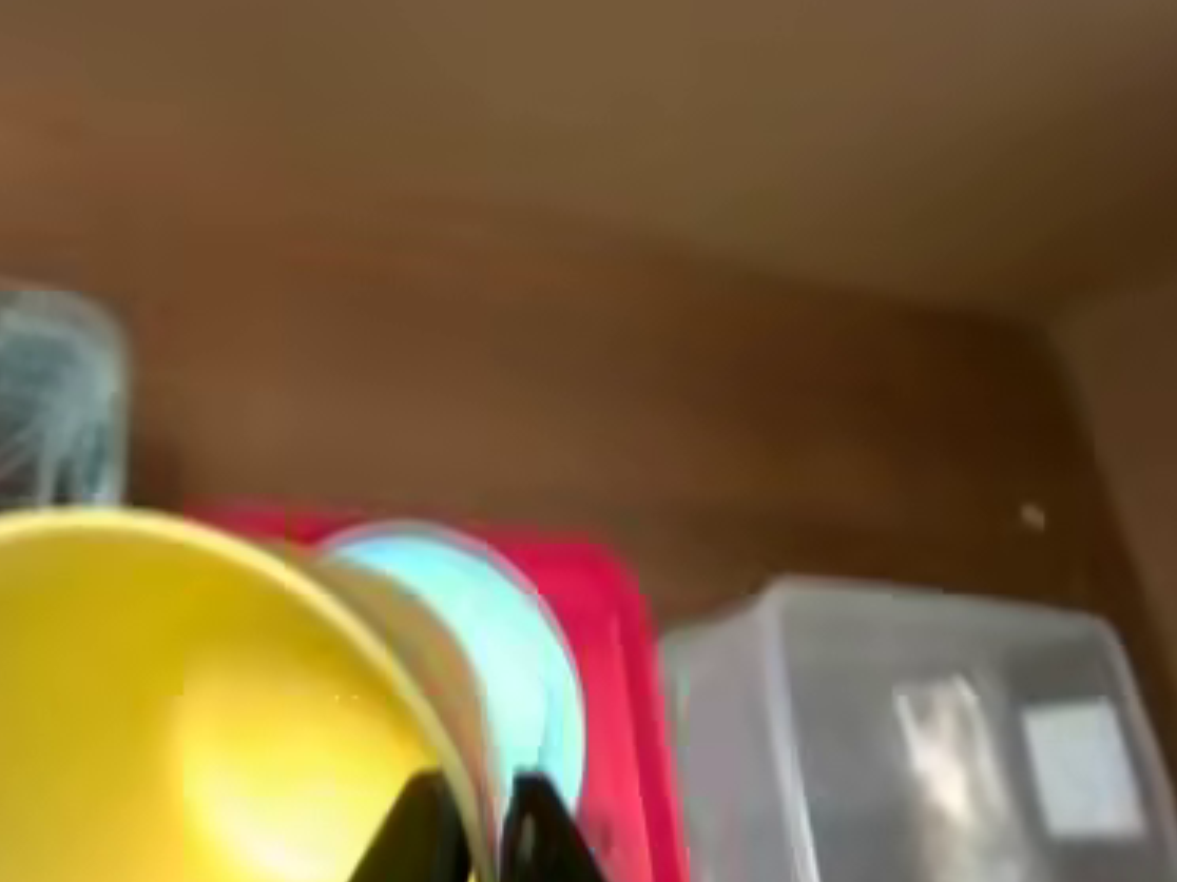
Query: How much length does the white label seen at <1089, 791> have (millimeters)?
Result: 80
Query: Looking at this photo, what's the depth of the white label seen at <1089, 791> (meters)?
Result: 0.633
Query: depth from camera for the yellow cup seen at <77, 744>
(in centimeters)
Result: 11.2
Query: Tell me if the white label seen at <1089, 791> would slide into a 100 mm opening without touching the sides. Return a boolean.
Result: true
